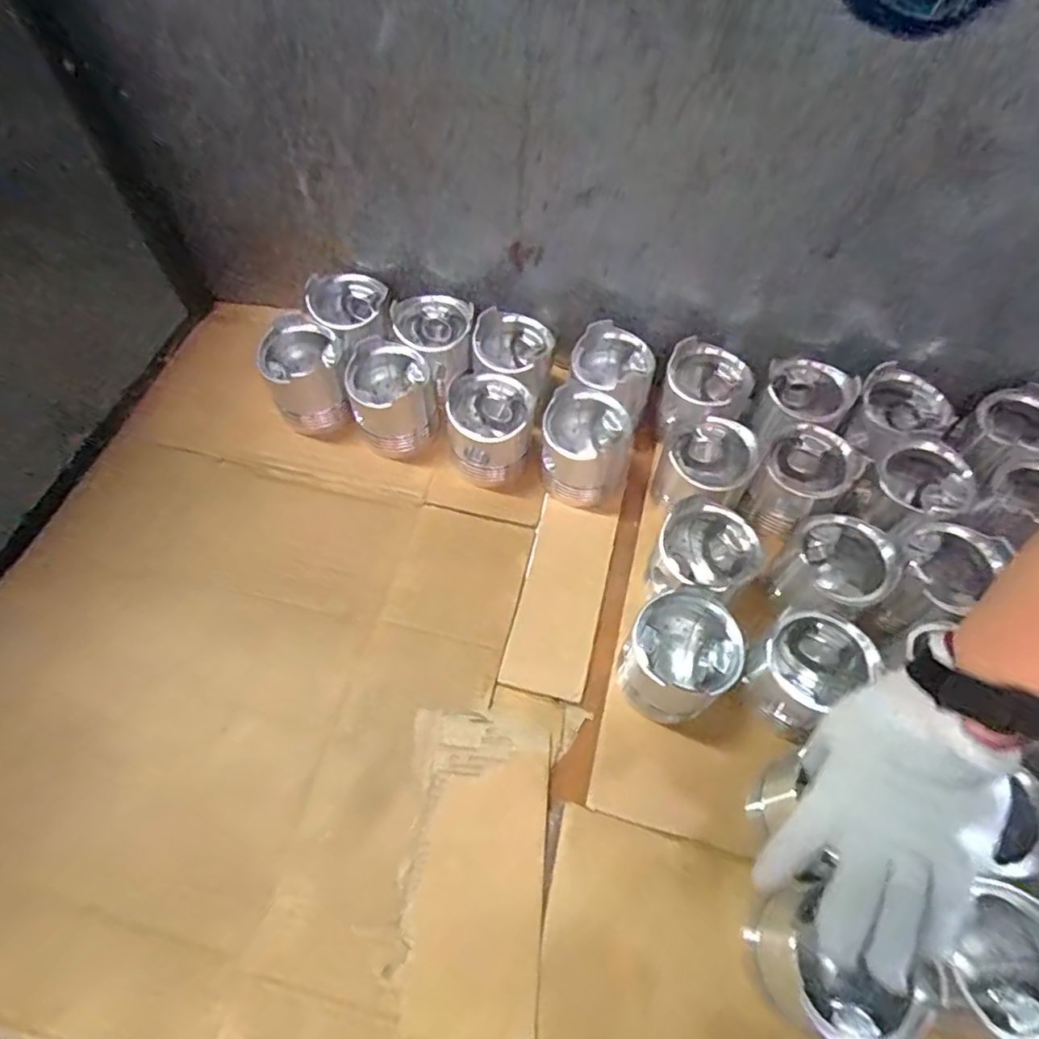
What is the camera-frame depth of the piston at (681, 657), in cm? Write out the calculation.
Opposite edges: (679, 589), (679, 724)
Real size across the view ≈ 10.9 cm
Size in pixels = 724 - 589 = 135 px
Focal length ≈ 610 px
Distance from the camera = focal length · real size / size in pixels = 610 · 10.9 / 135 = 49.3 cm
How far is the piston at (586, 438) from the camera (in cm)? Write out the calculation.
Opposite edges: (583, 386), (583, 509)
Real size across the view ≈ 12.2 cm
Size in pixels = 509 - 386 = 123 px
Distance from the camera = focal length · real size / size in pixels = 610 · 12.2 / 123 = 60.5 cm
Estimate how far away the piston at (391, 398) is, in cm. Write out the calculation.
Opposite edges: (391, 340), (391, 459)
Real size across the view ≈ 12.4 cm
Size in pixels = 459 - 340 = 119 px
Distance from the camera = focal length · real size / size in pixels = 610 · 12.4 / 119 = 63.6 cm
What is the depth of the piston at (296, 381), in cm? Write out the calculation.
Opposite edges: (302, 313), (302, 433)
Real size across the view ≈ 12.7 cm
Size in pixels = 433 - 313 = 120 px
Distance from the camera = focal length · real size / size in pixels = 610 · 12.7 / 120 = 64.6 cm
